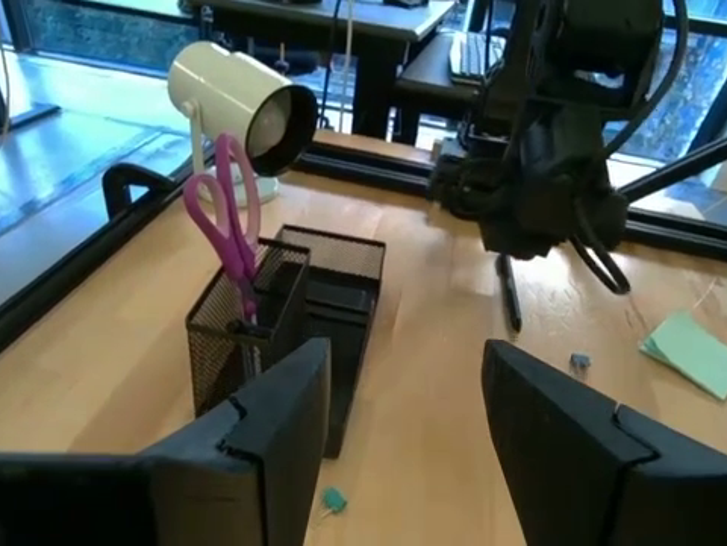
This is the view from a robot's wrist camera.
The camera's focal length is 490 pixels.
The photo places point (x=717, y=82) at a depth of 112 inches.
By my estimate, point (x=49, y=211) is 80 inches from the camera.
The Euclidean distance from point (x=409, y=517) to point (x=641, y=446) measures 11 inches.
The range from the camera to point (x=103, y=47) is 129 inches.
